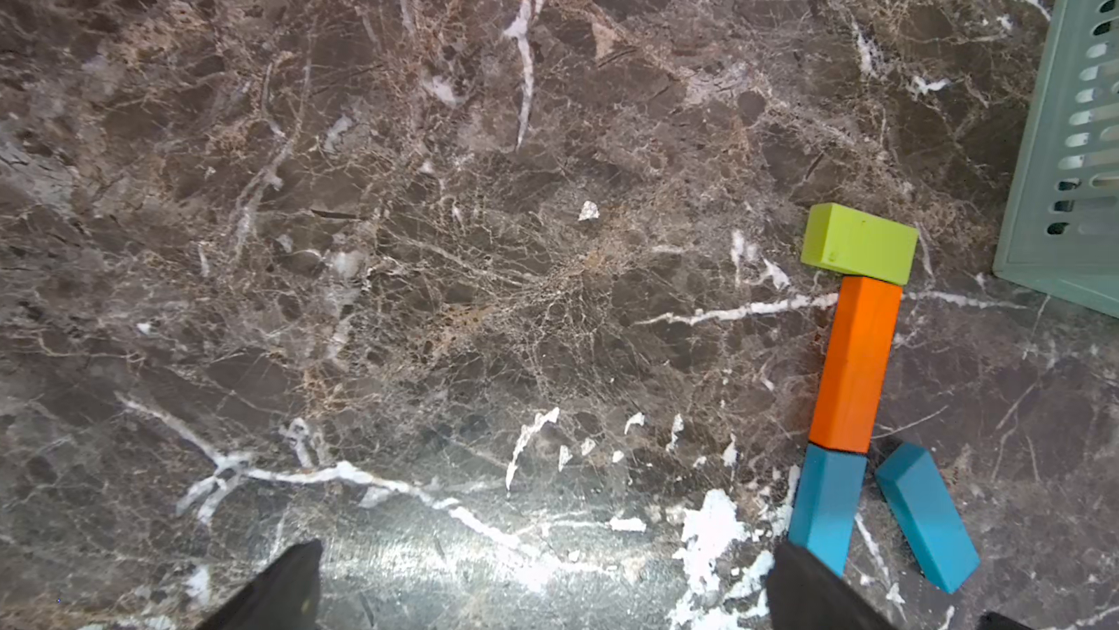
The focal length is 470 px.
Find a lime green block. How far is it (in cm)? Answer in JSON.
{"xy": [852, 243], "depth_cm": 24.9}
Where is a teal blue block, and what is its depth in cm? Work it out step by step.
Pixel: (913, 486)
Edges: (902, 530), (954, 504)
Apparent size = sqrt((954 - 902)^2 + (530 - 504)^2) = 58 px
Real size: about 3.6 cm
Depth = focal length * real size / apparent size = 470 * 3.6 / 58 = 29.2 cm
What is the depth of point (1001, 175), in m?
0.29
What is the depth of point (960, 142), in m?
0.28
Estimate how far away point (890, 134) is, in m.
0.27
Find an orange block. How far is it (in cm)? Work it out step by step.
Pixel: (871, 299)
Edges: (837, 449), (874, 279)
Apparent size = sqrt((874 - 837)^2 + (449 - 279)^2) = 174 px
Real size: about 8.9 cm
Depth = focal length * real size / apparent size = 470 * 8.9 / 174 = 24.0 cm
